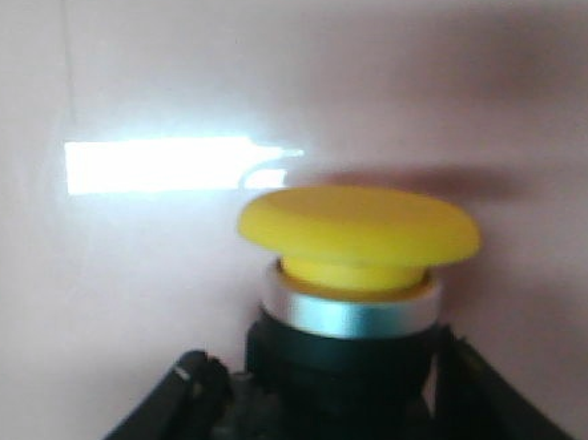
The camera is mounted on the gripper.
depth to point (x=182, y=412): 95 mm
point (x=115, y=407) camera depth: 160 mm
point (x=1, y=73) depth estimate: 151 mm
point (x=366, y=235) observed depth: 95 mm
